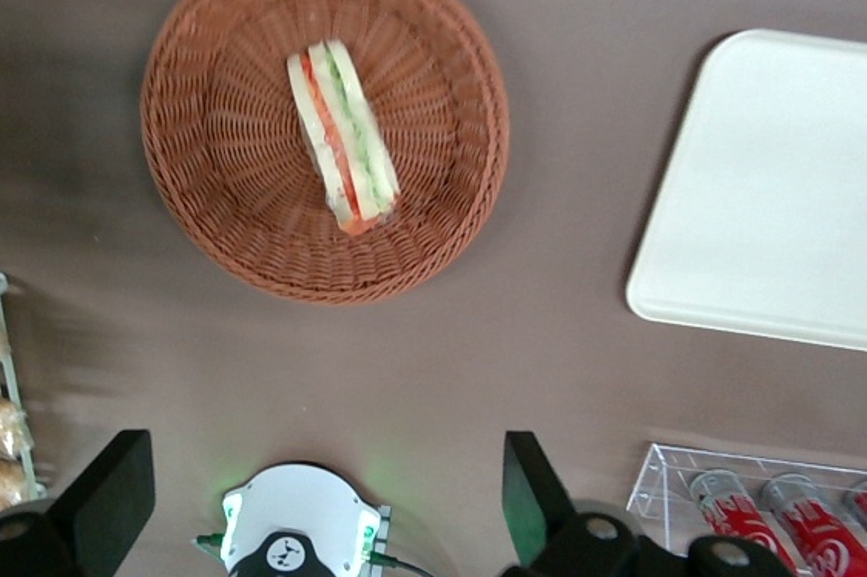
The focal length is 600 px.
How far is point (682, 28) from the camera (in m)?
0.470
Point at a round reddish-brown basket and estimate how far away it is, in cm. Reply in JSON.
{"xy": [219, 210], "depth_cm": 53.9}
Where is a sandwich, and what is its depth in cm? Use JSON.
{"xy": [343, 138], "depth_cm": 43.6}
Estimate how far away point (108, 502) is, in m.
0.124
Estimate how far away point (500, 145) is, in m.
0.464
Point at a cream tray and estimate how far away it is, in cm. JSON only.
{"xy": [775, 195], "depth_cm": 52.0}
